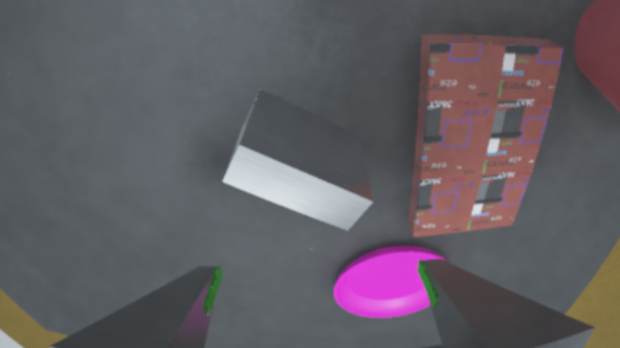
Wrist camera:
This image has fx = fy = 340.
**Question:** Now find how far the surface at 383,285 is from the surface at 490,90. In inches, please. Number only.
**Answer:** 8.4

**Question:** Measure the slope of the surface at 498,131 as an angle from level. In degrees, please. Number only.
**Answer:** 0

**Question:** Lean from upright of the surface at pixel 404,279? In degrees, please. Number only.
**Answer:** 90

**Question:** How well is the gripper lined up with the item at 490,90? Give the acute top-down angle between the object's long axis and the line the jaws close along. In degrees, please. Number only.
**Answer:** 85

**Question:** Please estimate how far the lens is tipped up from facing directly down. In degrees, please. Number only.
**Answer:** 38

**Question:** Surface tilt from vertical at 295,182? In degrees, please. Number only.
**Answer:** 90

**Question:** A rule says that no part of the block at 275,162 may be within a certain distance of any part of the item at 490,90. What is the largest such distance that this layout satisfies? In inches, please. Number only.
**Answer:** 1.4

